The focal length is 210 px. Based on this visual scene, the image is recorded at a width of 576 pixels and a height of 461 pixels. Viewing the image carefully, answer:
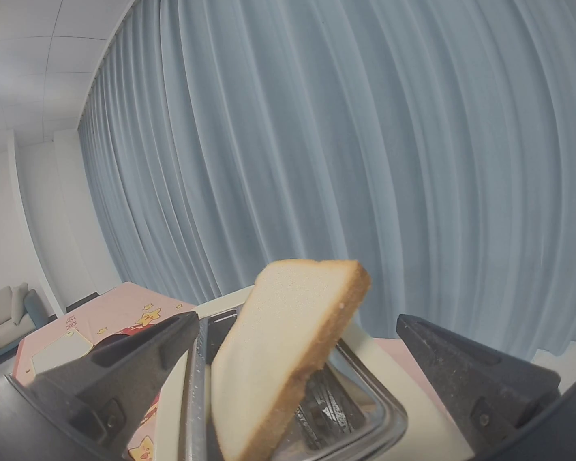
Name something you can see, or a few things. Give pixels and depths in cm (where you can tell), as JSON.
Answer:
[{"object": "toaster", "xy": [363, 421]}, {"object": "bread", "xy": [284, 355], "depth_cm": 7.8}]

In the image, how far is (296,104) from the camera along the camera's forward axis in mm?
673

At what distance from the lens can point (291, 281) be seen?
0.363 feet

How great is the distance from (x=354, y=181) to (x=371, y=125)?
190 millimetres

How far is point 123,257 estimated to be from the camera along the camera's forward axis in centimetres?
249.4

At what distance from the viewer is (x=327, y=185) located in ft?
2.347

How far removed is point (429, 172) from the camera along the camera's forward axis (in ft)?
1.846

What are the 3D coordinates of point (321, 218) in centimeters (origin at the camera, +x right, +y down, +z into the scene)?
(12.6, -4.5, 78.2)

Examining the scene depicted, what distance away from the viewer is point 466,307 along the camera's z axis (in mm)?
631

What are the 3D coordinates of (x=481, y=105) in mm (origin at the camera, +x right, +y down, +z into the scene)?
(556, -350, 395)

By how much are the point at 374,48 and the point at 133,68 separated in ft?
5.601

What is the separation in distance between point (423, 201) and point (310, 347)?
691 millimetres

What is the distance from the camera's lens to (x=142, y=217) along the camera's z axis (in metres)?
1.673

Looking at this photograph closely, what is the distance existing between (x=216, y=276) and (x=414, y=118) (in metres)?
1.209

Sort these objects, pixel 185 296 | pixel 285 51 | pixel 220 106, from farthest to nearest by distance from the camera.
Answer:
pixel 185 296
pixel 220 106
pixel 285 51

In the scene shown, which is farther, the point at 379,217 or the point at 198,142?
the point at 198,142

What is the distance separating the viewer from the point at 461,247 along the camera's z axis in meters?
0.562

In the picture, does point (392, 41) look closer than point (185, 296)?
Yes
